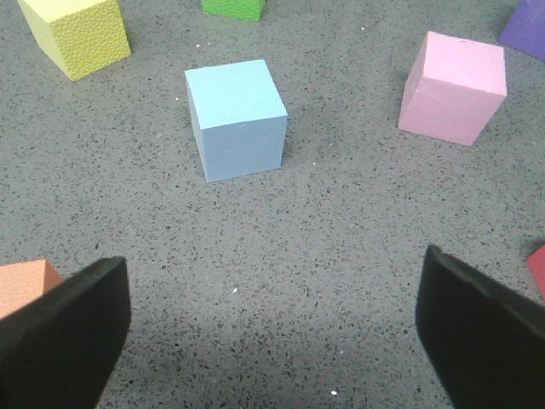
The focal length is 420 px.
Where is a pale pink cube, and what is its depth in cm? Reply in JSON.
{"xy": [455, 91], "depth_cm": 31.8}
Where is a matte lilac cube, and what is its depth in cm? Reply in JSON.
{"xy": [523, 34], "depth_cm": 42.6}
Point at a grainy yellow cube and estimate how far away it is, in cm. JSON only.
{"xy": [80, 33], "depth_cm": 34.8}
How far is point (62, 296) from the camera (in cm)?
7.7
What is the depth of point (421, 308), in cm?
9.8
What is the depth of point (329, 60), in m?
0.412
